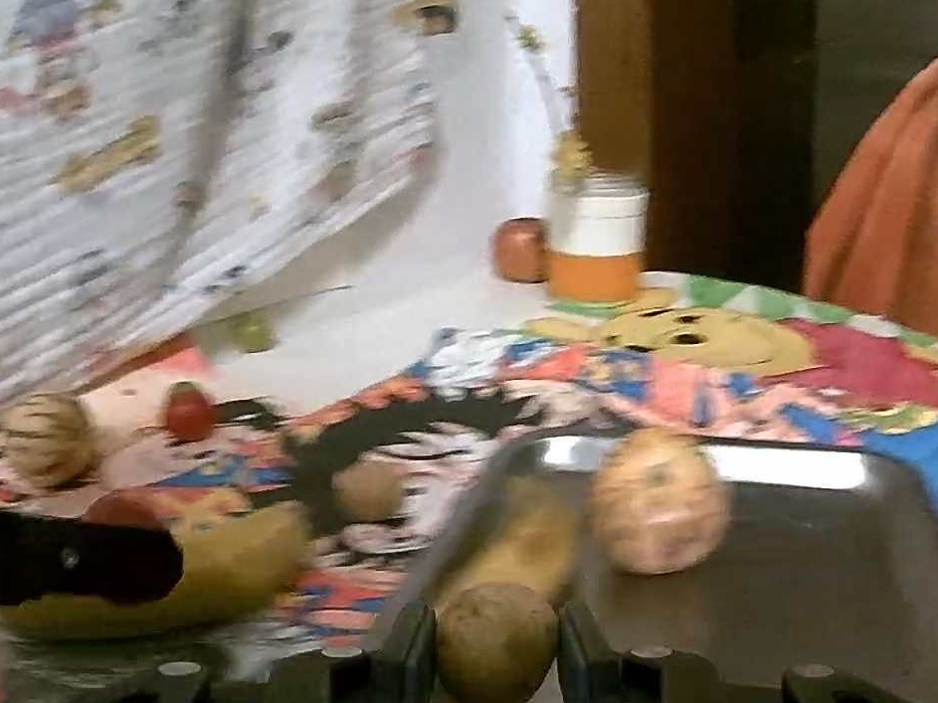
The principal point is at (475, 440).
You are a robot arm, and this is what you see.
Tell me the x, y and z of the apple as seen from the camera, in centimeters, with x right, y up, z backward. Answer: 2.2, 17.5, -64.8
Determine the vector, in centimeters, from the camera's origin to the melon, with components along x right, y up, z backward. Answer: 5.7, -1.9, -25.6
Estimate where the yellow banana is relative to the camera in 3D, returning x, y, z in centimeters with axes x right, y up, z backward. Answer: -9.9, -4.5, -24.2
